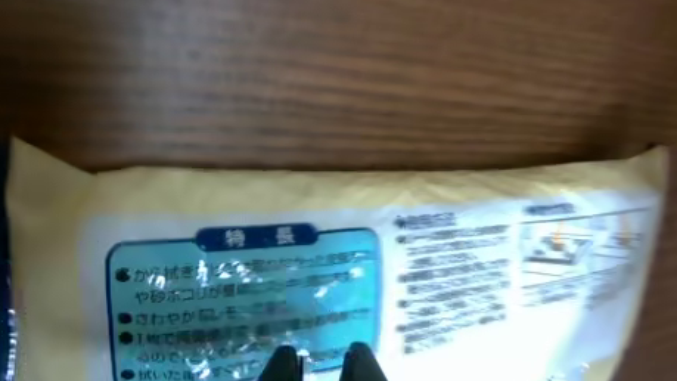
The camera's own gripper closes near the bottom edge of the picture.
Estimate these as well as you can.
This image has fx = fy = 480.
Query: Lateral offset, tool tip to the packet at (186, 268)? A rough figure will do.
Result: left: 1 inch
Query: how far ahead of the gripper tips is the packet at (186, 268) along its axis
A rough figure will do.
Result: ~1 inch
